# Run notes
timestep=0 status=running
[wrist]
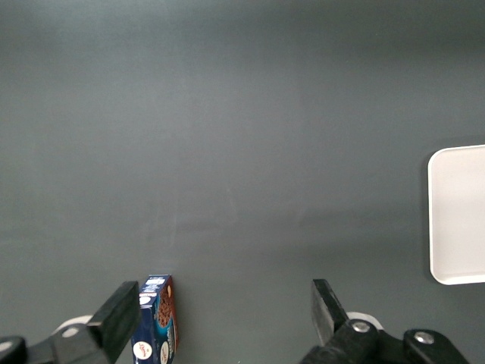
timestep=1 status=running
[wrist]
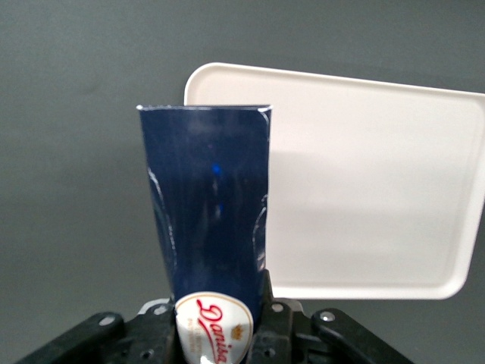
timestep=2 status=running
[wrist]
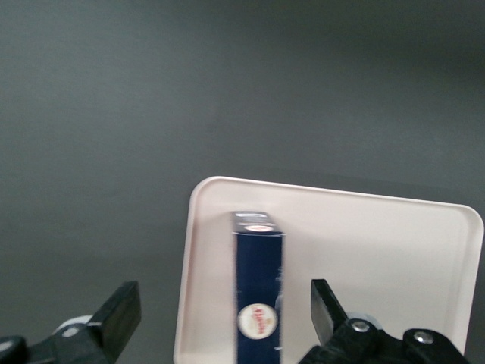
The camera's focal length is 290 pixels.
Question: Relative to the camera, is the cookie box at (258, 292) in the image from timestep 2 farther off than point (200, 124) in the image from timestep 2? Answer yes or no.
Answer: no

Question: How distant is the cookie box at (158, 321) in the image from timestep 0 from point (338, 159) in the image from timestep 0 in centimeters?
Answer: 43.7

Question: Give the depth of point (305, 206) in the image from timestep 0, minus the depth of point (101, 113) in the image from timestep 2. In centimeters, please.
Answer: 22.3

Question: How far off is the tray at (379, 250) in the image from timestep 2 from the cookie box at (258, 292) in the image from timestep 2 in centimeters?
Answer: 23.5

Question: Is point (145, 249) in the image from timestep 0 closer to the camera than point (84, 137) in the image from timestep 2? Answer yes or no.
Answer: no

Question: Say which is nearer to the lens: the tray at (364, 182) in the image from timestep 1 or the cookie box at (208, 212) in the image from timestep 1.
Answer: cookie box

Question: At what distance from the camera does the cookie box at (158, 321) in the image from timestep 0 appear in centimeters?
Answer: 50.7

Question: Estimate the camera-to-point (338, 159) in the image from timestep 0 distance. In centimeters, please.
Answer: 55.4

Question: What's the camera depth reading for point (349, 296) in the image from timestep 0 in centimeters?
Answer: 58.7

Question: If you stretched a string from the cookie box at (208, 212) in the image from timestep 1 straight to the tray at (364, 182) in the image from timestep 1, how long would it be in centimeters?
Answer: 31.0

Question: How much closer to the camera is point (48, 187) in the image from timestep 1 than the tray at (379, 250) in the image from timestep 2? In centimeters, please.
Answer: 5.5

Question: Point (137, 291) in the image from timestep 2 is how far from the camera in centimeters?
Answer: 15.0

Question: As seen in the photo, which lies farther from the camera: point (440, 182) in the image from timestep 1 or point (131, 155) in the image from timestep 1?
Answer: point (440, 182) in the image from timestep 1

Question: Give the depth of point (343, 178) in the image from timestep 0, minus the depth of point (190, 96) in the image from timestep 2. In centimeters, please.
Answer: 21.0

